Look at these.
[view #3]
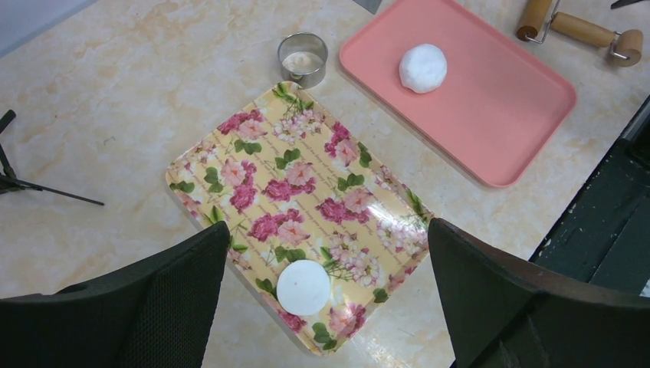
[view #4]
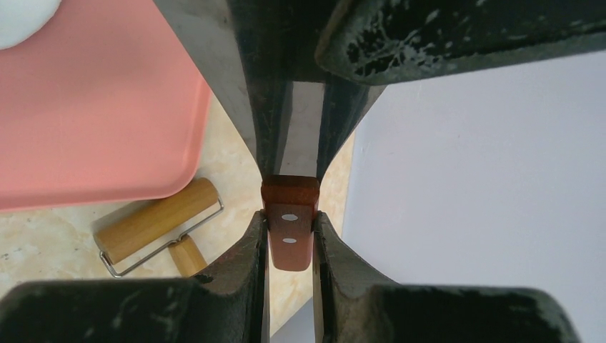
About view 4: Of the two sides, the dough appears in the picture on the left.
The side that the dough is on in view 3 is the right.
